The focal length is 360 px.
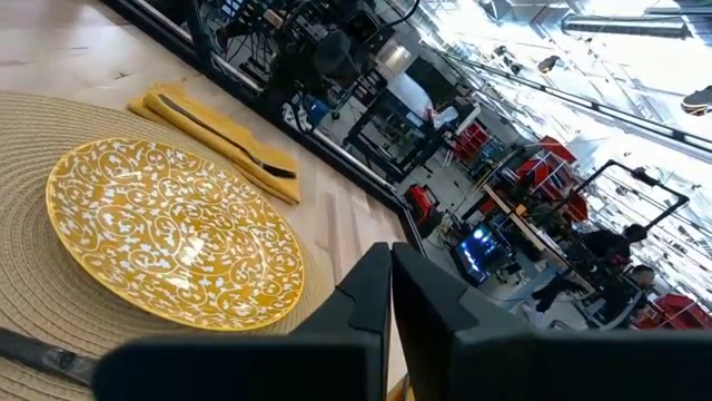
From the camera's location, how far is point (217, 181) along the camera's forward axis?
1.276ft

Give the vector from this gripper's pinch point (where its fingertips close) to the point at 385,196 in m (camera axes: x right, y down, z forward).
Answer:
(0.065, -0.030, 0.721)

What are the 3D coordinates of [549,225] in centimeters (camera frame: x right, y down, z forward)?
(188.5, 22.9, 345.3)

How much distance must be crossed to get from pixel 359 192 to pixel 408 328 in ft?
2.272

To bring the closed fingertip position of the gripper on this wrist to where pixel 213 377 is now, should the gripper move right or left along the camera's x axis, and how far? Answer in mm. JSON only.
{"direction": "left", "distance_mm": 24}

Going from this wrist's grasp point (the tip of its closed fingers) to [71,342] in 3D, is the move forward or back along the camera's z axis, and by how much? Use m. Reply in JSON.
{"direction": "forward", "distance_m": 0.086}

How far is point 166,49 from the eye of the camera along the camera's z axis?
632 mm

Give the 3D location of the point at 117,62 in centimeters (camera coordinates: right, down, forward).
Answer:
(-30.9, -18.2, 47.1)

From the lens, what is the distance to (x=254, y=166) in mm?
473

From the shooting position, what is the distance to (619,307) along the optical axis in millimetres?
2983

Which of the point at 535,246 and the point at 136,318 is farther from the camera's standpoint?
the point at 535,246

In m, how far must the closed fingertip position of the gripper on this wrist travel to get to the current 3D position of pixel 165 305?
0.190

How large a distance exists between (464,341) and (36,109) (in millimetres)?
396

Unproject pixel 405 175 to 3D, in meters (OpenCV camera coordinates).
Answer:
(0.571, -0.284, 3.920)

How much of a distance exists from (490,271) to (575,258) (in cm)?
76.7

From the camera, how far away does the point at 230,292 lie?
29.1cm

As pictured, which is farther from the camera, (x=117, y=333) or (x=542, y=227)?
(x=542, y=227)

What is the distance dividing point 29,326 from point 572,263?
3743 millimetres

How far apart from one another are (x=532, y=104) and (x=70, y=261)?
4.708 m

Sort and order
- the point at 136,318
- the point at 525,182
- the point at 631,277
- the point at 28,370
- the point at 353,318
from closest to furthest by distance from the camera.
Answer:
1. the point at 353,318
2. the point at 28,370
3. the point at 136,318
4. the point at 631,277
5. the point at 525,182

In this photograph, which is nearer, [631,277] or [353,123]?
[631,277]

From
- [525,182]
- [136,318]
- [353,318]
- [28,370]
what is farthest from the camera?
[525,182]

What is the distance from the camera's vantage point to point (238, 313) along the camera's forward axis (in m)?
0.276

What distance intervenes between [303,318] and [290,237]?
0.091m

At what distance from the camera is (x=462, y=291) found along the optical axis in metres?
0.073

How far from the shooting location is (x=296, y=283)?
1.115 feet

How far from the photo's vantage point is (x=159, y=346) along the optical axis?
34 millimetres
